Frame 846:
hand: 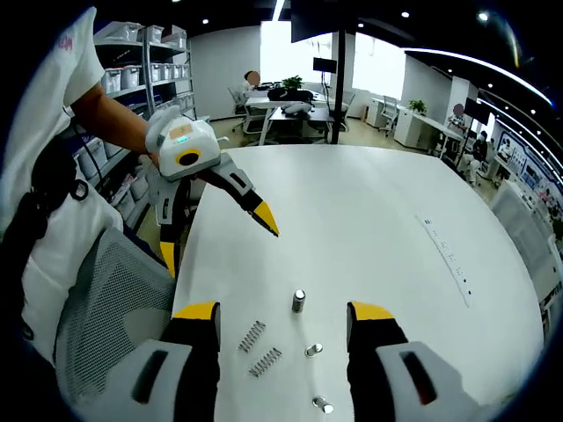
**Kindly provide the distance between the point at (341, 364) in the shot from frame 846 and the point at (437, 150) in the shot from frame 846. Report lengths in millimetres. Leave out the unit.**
4530

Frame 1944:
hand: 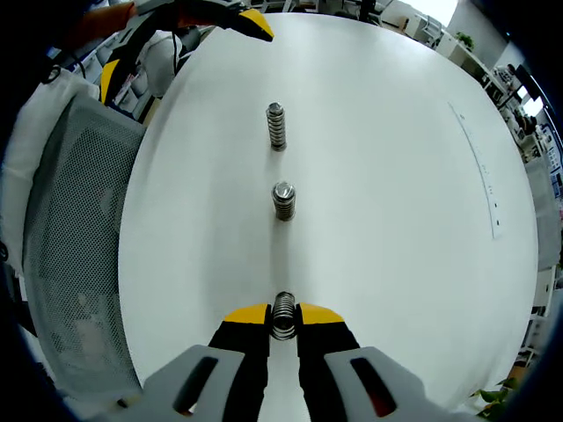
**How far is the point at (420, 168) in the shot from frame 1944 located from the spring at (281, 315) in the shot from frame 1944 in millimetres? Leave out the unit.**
226

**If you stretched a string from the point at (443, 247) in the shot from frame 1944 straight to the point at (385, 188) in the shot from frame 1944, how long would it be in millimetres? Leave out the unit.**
106

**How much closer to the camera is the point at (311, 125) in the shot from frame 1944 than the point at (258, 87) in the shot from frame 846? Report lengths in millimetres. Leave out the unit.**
2139

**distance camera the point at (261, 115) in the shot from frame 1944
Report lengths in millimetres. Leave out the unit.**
199

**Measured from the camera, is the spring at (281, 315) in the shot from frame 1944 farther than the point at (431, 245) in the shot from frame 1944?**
Nope

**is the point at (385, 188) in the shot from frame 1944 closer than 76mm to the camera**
Nope

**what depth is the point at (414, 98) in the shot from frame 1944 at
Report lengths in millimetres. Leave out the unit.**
212

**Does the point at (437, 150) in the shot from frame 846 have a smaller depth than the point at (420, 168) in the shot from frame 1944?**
Nope

